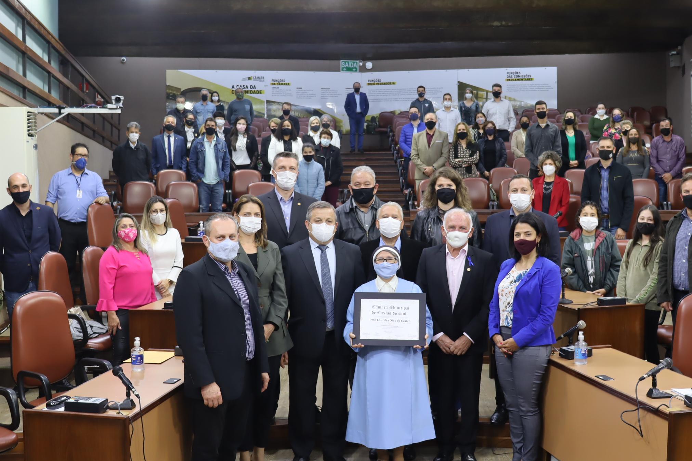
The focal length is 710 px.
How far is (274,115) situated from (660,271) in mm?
10172

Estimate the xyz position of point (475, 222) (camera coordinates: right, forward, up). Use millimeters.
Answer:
(828, 4514, 48)

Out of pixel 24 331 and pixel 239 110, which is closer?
pixel 24 331

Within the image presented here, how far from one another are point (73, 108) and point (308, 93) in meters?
6.96

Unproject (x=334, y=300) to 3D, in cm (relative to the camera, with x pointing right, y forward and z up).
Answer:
(-6, 409, -40)

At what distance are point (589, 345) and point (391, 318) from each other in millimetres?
1488

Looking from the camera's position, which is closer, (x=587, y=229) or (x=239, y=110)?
(x=587, y=229)

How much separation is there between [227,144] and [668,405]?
7.28m

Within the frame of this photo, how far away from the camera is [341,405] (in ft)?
13.7

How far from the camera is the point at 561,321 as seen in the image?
15.6 ft

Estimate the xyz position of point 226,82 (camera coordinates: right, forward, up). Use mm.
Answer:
(-2316, 13896, 2887)

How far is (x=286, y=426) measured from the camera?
450 centimetres

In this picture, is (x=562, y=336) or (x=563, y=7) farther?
(x=563, y=7)

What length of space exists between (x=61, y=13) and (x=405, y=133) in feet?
22.5

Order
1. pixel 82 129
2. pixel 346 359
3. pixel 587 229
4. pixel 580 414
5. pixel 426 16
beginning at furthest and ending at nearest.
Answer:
pixel 426 16, pixel 82 129, pixel 587 229, pixel 346 359, pixel 580 414

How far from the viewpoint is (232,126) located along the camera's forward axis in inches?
420

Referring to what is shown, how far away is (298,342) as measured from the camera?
405 cm

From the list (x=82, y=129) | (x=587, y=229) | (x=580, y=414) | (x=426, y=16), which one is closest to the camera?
(x=580, y=414)

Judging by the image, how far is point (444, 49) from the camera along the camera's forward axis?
51.0 ft

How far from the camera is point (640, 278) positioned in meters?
5.14

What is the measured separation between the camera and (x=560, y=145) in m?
8.87

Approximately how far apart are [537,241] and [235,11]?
384 inches

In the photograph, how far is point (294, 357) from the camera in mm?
4114
